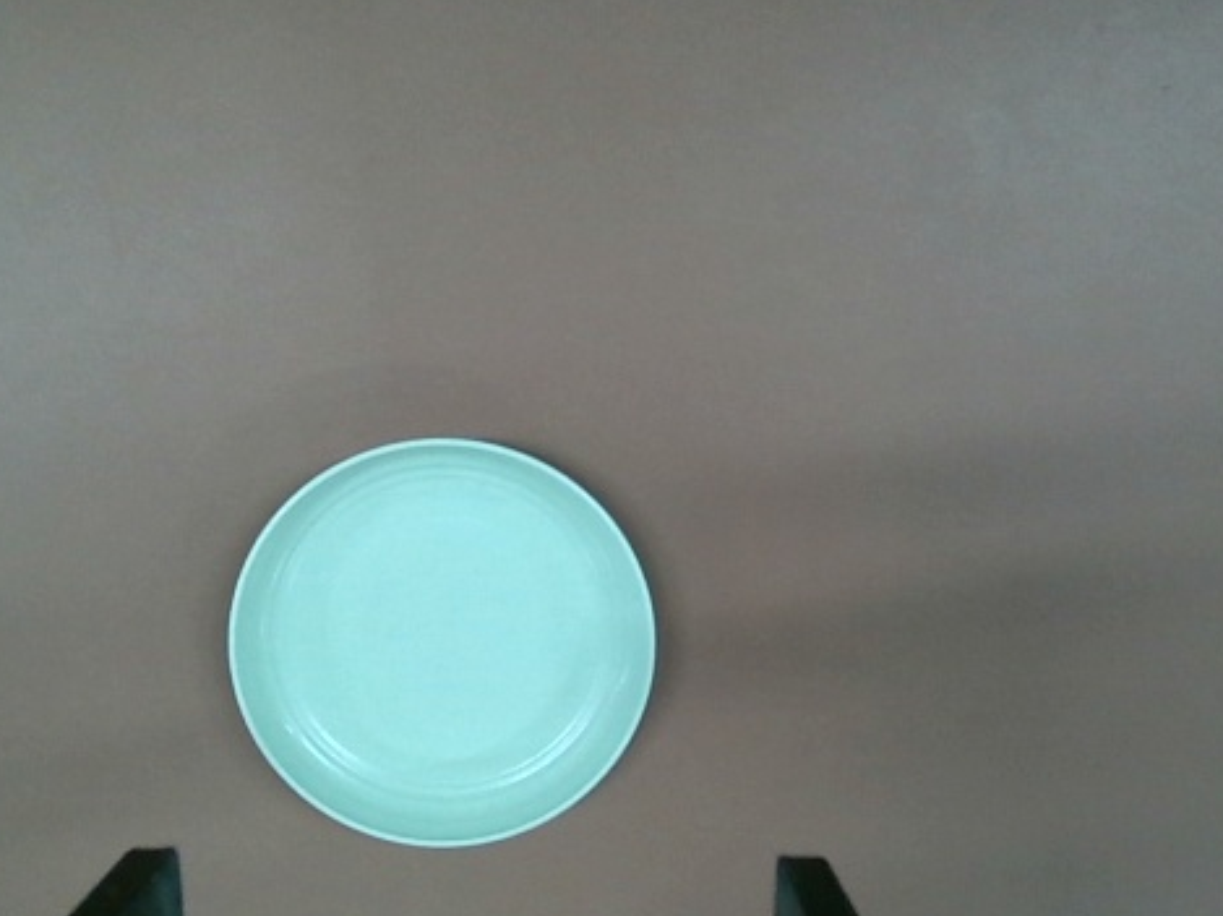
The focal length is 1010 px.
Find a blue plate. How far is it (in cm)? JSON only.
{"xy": [439, 617], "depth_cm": 49.2}
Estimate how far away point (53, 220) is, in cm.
45.8
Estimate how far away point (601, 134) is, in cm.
45.9
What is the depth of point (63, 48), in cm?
44.5
